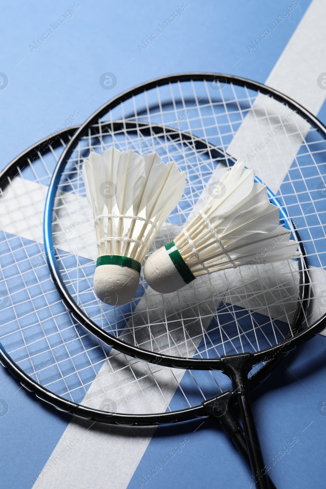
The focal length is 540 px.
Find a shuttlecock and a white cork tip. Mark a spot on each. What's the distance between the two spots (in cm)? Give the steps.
Shuttlecock: at (126, 214), depth ~ 31.2 cm
White cork tip: at (115, 284), depth ~ 30.1 cm
Offset in the image plane ~ 4.0 cm
Depth offset = 31.2 - 30.1 = 1.1 cm
Total distance = sqrt(offset in the image plane**2 + depth offset**2) = sqrt(4.0**2 + 1.1**2) = 4.1 cm
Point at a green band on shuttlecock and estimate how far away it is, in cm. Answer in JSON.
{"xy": [119, 261], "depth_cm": 30.5}
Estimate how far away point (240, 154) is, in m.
0.387
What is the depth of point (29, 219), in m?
0.371
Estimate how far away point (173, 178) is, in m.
0.308
